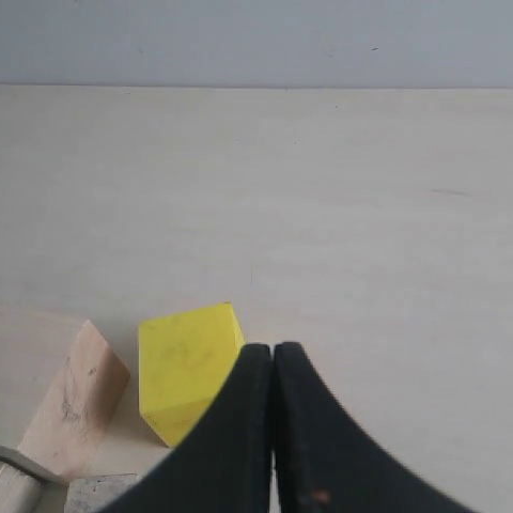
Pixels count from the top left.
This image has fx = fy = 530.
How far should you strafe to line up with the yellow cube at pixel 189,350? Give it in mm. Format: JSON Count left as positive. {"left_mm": 44}
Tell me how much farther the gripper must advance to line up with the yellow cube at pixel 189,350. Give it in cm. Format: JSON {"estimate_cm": 16.9}
